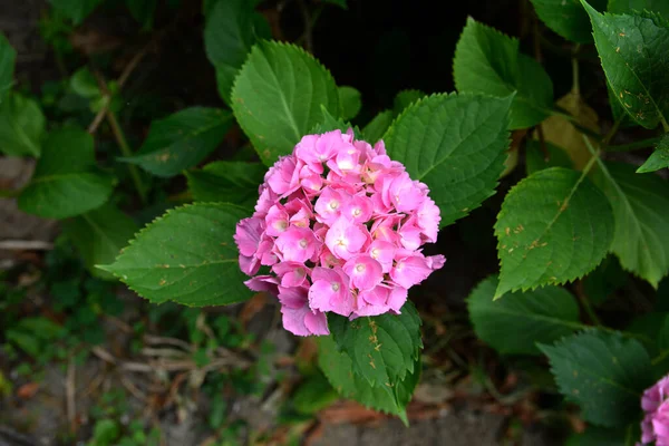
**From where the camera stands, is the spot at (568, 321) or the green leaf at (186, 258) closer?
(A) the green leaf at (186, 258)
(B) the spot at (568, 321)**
A

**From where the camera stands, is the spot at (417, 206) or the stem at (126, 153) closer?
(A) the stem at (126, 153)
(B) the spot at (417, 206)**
B

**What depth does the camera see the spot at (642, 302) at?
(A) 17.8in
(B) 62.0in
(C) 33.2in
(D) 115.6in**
C

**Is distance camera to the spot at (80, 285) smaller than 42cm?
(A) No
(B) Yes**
A

